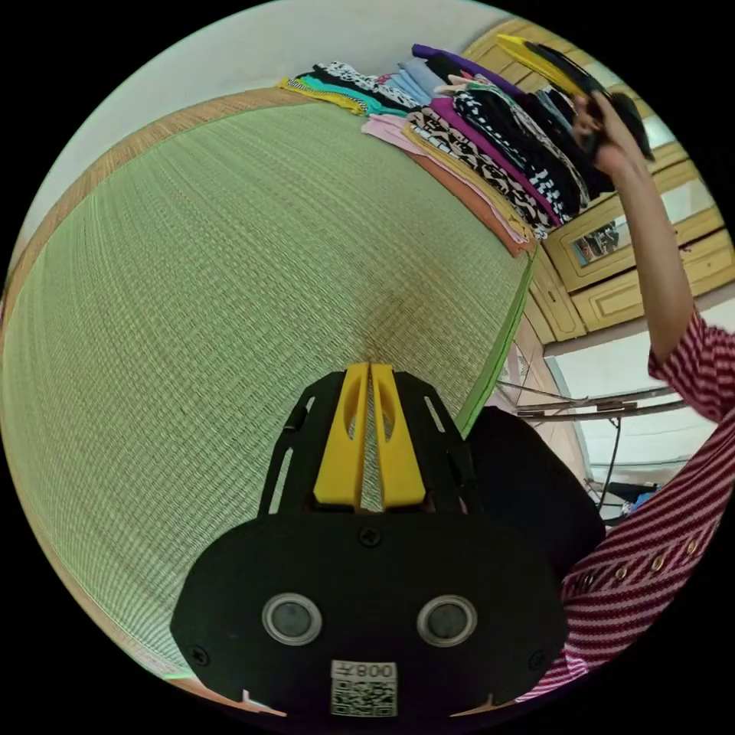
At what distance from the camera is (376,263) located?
24.7 centimetres

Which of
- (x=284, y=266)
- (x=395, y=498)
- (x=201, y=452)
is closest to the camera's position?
(x=395, y=498)

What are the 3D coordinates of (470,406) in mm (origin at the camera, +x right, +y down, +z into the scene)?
(119, 40, 245)

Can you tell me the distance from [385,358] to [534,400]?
1.671 metres

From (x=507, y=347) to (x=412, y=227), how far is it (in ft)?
0.781

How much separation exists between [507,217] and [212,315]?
50.7 cm

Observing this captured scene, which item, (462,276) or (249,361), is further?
(462,276)

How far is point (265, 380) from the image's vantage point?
184 millimetres

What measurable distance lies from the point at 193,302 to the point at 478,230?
1.633 feet

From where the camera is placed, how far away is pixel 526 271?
406 millimetres

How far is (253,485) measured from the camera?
16.3 cm

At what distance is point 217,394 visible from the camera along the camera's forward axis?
0.165m

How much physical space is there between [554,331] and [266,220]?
2.061 m

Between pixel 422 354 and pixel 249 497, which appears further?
pixel 422 354

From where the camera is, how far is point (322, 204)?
237mm

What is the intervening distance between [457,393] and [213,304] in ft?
0.948

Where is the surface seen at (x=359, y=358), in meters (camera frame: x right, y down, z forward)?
(-0.013, -0.015, 0.214)

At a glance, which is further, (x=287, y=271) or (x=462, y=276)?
(x=462, y=276)

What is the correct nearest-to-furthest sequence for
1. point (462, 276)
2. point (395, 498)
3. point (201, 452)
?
point (395, 498)
point (201, 452)
point (462, 276)

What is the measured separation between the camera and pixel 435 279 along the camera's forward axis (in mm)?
279

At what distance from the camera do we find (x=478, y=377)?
10.53 inches

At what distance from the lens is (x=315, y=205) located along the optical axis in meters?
0.232

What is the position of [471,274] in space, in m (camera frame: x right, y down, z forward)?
(0.163, -0.163, 0.313)
